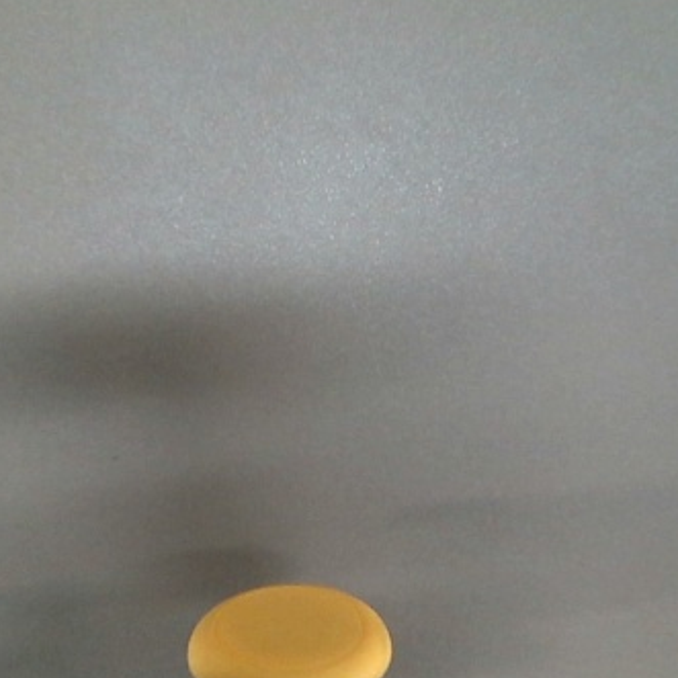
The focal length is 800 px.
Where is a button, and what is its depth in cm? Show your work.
Position in the image: (287, 654)
Edge pixels: (189, 655), (390, 655)
Size in the image = 390 - 189 = 201 px
Actual size ≈ 3.8 cm
Depth = focal length * actual size / size in the image = 800 * 3.8 / 201 = 15.1 cm
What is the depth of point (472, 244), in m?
0.207
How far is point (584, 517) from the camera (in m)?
0.226
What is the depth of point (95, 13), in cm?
18.6
